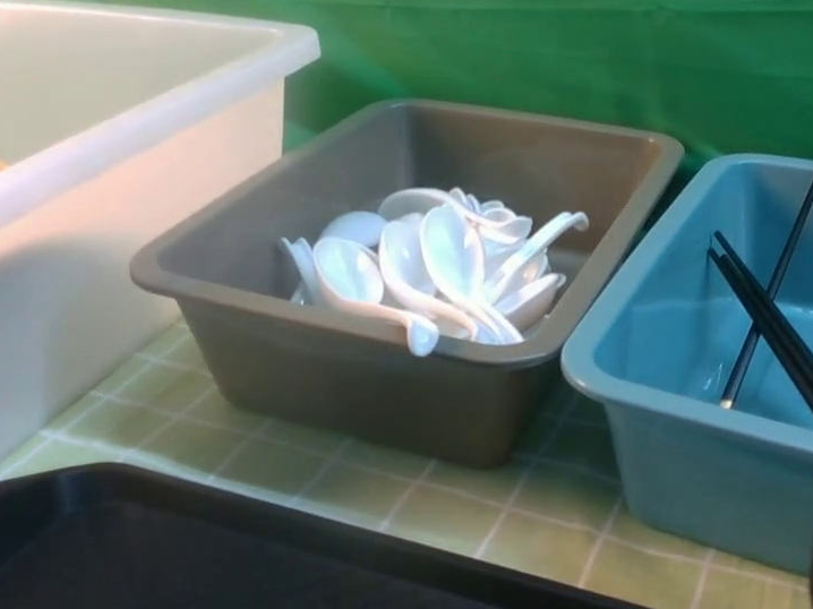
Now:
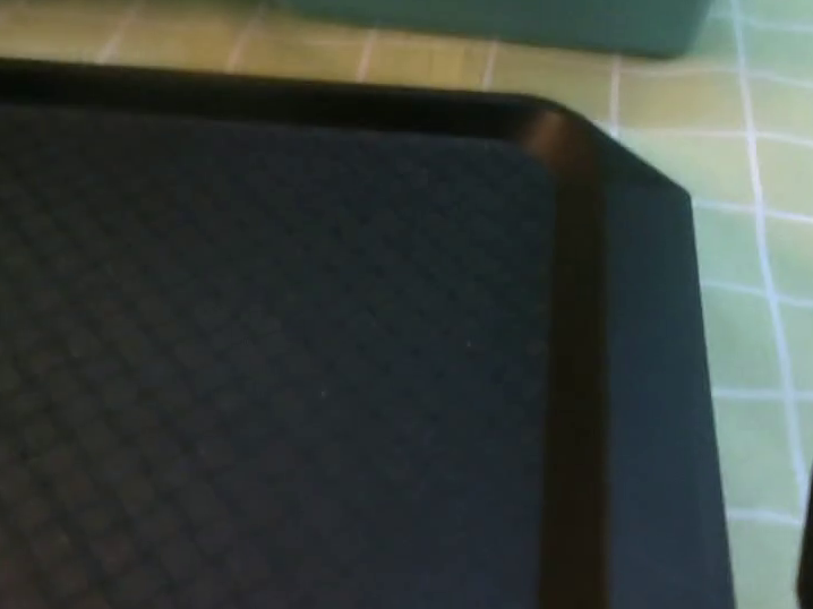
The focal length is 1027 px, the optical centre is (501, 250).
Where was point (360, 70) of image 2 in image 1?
[697, 593]
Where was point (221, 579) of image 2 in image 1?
out of view
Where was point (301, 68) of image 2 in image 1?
[645, 582]
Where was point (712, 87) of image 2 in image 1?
out of view
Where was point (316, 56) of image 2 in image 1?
[658, 571]
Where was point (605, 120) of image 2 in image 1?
out of view
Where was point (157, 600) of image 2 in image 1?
out of view
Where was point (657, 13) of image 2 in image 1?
out of view
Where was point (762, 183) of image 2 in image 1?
out of view
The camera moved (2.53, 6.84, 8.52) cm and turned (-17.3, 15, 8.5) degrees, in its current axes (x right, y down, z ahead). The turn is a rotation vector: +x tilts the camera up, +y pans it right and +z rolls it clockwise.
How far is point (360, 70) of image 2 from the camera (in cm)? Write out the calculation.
Match in image 1: (697, 593)
Lens distortion: small
Without the rotation = (697, 593) rotated by (17.3, -15, -8.5) degrees = (445, 256)
Disparity in y = 256 − 70 = 186 px
Pixels from centre = 256 − 250 = 6 px
Depth = (focal length × move down − pixels from centre × move ahead) ÷ disparity = (1027 × 6.84 − 6 × 8.52) ÷ 186 = (7024.68 − 51.12) ÷ 186 = 6973.56 ÷ 186 = 37.5 cm
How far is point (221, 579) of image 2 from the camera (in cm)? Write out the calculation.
Match in image 1: out of view, so can't triangulate
Depth ≈ 22.4 cm
